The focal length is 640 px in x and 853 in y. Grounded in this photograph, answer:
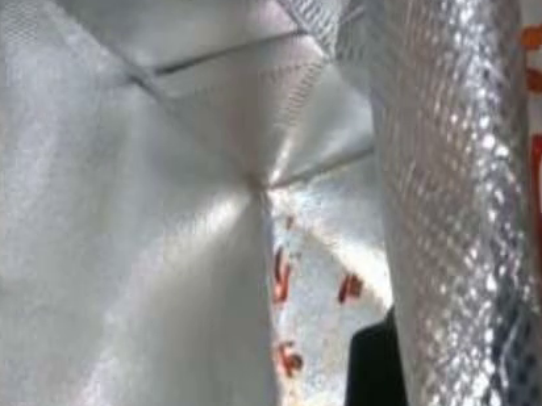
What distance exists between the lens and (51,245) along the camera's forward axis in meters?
0.267

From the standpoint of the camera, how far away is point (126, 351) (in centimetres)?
27.9

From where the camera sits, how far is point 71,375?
0.265 metres

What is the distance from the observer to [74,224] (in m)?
0.272

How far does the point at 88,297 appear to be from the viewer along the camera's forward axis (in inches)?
10.81

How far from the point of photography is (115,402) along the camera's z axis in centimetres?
27.0

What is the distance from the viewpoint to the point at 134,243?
28.7cm
